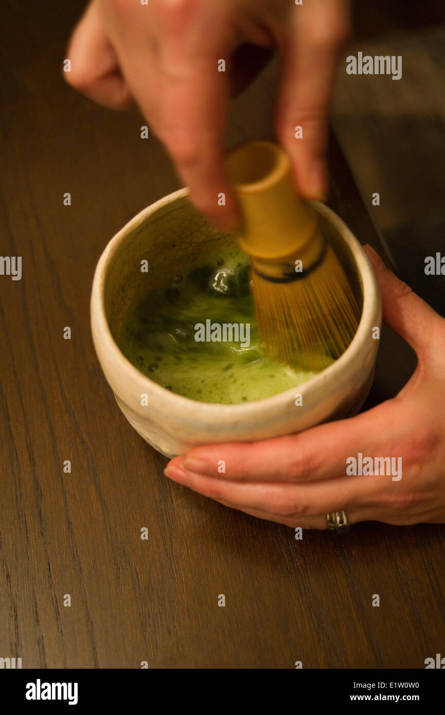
Prompt: Determine whether the bamboo whisk at (291, 263) is positioned at a distance of less than 78 centimeters from the camera.
1) Yes
2) No
Response: 1)

Prompt: How far is the ceramic tea bowl from me, looking through this camera?
1) 20 centimeters
2) 37 centimeters
Response: 2)

Prompt: For this image, determine the depth of the point at (36, 558).
1) 43 centimeters
2) 94 centimeters
Response: 1)

Prompt: From this vantage point, how far off is the black thread on whisk at (295, 273)?
1) 21 centimeters
2) 39 centimeters
Response: 2)

Prompt: What distance is the point at (342, 511) from the camera at?
1) 42 centimeters
2) 25 centimeters
Response: 1)

Prompt: Estimate the distance between the camera and the point at (392, 608).
1) 41 centimeters
2) 14 centimeters
3) 29 centimeters
4) 20 centimeters
Response: 1)

Prompt: Give me the depth of the point at (437, 492).
1) 22 centimeters
2) 6 centimeters
3) 42 centimeters
4) 12 centimeters
Response: 3)

